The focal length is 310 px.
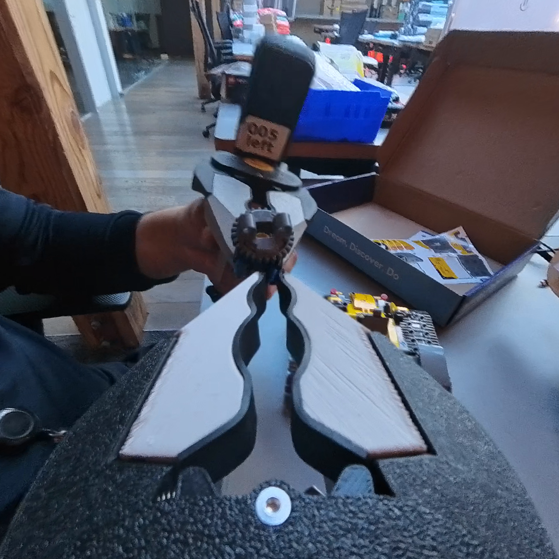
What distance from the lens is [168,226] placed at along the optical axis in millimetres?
341

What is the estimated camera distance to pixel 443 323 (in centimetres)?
39.8

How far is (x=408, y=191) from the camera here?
2.063 feet

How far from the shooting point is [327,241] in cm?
52.3

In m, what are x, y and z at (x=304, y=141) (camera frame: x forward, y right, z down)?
(0.746, 0.056, -0.311)

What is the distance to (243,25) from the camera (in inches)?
150.66

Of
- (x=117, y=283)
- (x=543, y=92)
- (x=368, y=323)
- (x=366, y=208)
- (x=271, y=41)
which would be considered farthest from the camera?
(x=366, y=208)

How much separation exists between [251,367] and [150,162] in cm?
301.1

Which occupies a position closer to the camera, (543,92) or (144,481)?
(144,481)

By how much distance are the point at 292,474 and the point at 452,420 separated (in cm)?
23.5

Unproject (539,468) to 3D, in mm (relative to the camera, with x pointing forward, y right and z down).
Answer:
(275, 238, 174)

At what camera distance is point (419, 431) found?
6.6cm

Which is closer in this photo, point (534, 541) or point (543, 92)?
point (534, 541)

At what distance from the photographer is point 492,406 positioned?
32.2cm

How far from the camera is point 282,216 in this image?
0.469 feet

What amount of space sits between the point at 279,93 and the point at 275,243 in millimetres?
158

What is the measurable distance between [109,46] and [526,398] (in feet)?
18.972

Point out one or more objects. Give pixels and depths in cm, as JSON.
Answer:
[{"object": "open cardboard box", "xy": [507, 128], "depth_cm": 53.6}]
